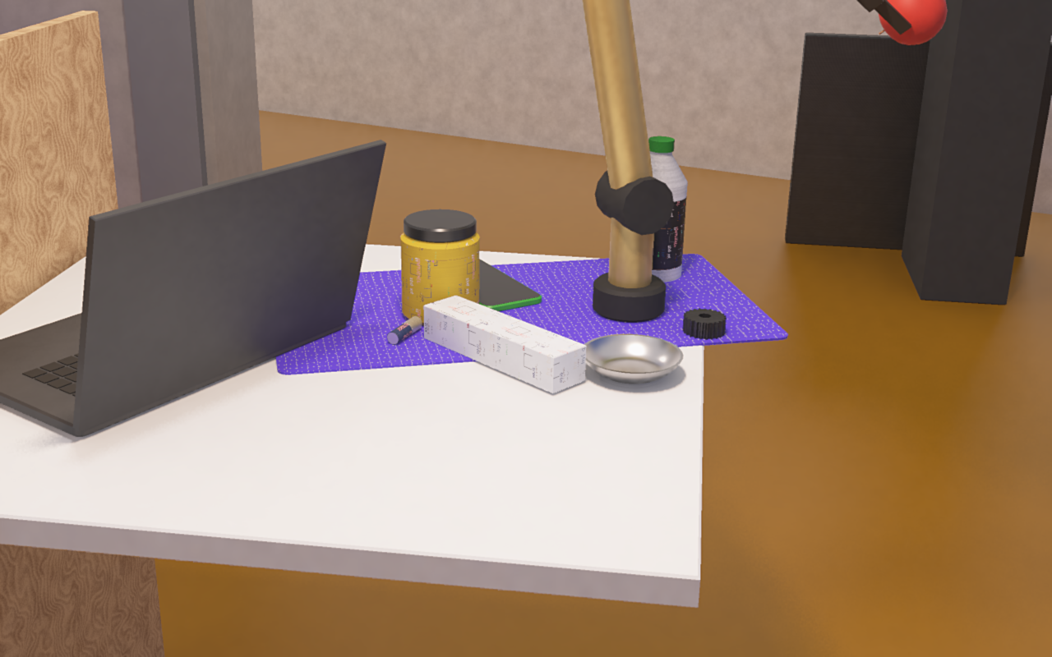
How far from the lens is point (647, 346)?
4.223ft

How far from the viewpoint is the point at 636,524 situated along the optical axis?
988 millimetres

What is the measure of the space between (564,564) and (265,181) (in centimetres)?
44.4

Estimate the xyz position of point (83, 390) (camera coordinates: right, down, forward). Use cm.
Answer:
(-37.3, 5.2, 107.4)

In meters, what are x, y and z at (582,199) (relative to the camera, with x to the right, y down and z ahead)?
(0.191, -0.439, 4.320)

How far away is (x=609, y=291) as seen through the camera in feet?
4.51

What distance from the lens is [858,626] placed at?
6.686 ft

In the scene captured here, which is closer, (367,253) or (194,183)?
(367,253)

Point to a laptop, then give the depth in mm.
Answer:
(199, 291), 1130 mm

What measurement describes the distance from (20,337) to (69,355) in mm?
77

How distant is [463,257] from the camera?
1332 millimetres

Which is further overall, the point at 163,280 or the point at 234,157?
the point at 234,157

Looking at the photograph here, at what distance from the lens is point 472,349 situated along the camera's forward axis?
1274mm

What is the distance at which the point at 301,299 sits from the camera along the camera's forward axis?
1.26 m

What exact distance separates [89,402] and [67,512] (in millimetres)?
128

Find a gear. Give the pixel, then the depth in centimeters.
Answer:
(703,323), 133.4 centimeters

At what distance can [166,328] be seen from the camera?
112.0 centimetres

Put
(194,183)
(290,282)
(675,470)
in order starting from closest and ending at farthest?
(675,470), (290,282), (194,183)

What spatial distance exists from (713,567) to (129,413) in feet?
4.25
